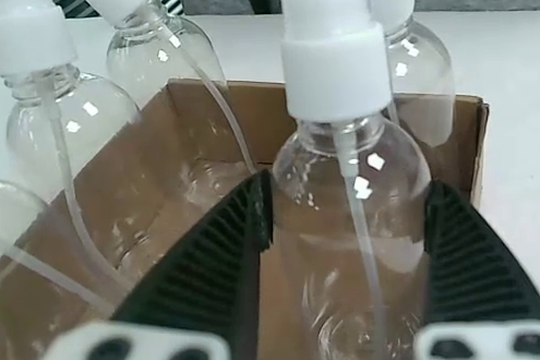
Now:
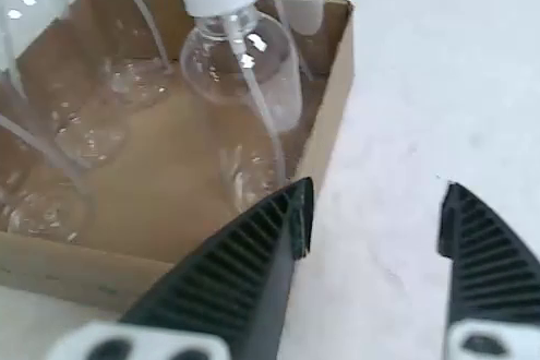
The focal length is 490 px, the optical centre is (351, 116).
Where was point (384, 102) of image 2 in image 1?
[524, 225]
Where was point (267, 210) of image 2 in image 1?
on the gripper
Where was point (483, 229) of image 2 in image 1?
on the gripper
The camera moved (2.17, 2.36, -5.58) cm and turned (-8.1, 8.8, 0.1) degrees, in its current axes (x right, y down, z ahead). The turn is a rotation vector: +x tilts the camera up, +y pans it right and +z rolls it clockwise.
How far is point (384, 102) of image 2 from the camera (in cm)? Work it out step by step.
Same point in image 1: (524, 225)
Lens distortion: small
With the camera's turn undone = (524, 225) rotated by (8.1, -8.8, -0.1) degrees = (441, 151)
Parallax in x = 441 - 384 = 57 px
Pixels from centre = 441 - 351 = 90 px
Depth = (focal length * move right - pixels from centre * move ahead) / parallax = (490 * 2.17 - 90 * (-5.58)) / 57 = (1063.3 - (-502.2)) / 57 = 1565.5 / 57 = 27.5 cm
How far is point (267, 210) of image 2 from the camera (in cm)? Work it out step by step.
Same point in image 1: it moves with the camera, so can't triangulate
Depth by eye ≈ 12.2 cm
